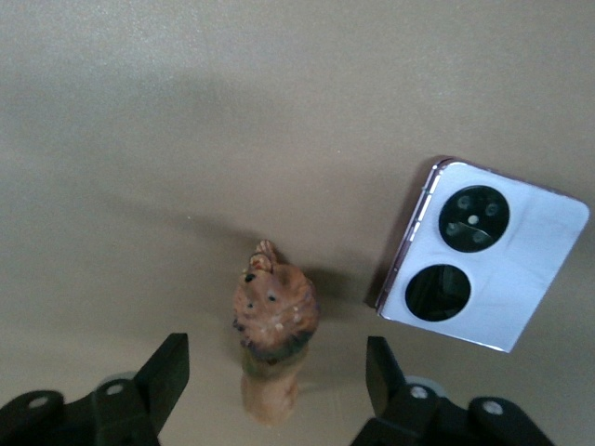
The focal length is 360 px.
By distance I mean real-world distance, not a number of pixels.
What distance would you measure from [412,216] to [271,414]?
0.368ft

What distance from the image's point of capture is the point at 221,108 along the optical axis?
167mm

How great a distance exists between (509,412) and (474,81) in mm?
133

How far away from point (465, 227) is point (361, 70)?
0.09m

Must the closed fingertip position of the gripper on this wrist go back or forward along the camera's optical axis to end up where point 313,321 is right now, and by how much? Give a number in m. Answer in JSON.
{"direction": "back", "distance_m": 0.036}

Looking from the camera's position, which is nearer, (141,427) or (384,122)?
(141,427)

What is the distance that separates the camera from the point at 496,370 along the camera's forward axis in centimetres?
20.8

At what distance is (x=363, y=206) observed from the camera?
180 mm

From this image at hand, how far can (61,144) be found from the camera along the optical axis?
17.5 cm

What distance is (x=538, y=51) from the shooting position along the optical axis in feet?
0.51

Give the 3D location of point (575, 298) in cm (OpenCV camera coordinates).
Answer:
(14.8, 3.9, 19.2)

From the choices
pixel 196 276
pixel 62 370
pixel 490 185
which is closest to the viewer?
pixel 490 185

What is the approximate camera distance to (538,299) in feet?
0.58

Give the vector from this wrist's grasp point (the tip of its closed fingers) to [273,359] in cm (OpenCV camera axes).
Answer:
(0.1, -1.6, -3.8)

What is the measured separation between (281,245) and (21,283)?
14.8 cm

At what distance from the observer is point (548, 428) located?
220 mm

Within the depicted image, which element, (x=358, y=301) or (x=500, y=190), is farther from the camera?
(x=358, y=301)

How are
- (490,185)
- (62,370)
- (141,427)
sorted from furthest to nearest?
(62,370) → (490,185) → (141,427)

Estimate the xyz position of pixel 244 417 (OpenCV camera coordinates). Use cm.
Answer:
(-3.5, 11.9, 22.3)

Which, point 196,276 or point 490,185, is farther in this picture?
point 196,276

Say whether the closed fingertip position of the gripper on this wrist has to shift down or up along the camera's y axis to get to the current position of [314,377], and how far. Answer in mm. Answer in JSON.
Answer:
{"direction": "down", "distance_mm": 27}

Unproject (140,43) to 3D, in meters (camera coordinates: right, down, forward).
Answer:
(-0.071, -0.082, 0.160)

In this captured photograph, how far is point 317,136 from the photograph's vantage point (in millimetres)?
170

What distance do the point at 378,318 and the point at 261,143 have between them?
0.370ft

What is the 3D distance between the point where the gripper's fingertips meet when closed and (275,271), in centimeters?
6.0

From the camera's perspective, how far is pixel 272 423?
163mm

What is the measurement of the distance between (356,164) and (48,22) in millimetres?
152
